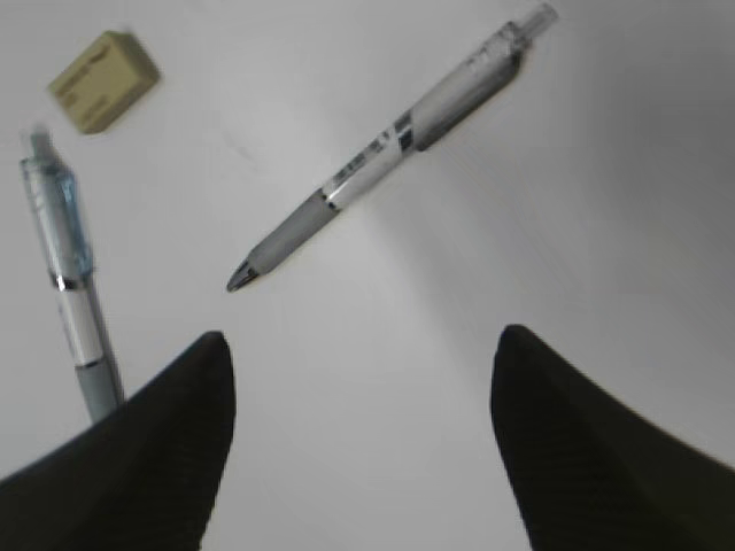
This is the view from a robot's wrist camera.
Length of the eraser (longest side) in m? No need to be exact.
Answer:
about 0.04 metres
